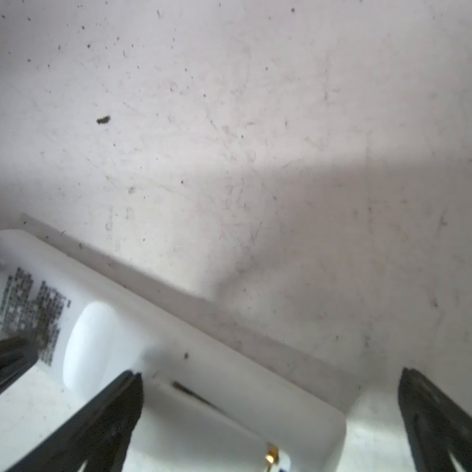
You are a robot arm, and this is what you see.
1. Do the jaws appear to the right of the remote at pixel (x=222, y=367)? (yes/no)
Yes
2. The remote at pixel (x=222, y=367) doesn't move. Which direction in the frame, up or down, does the small gold contact at pixel (x=271, y=454) have to travel to reach it?
up
